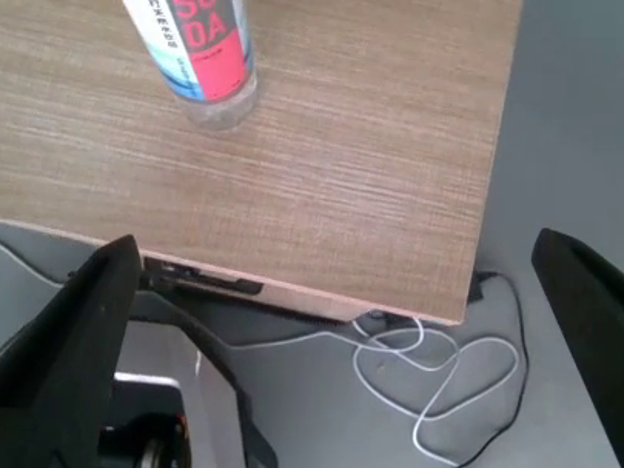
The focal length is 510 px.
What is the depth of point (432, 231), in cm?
35.3
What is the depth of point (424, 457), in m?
1.064
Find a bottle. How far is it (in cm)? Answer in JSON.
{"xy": [191, 30], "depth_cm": 24.1}
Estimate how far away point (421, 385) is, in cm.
107.9
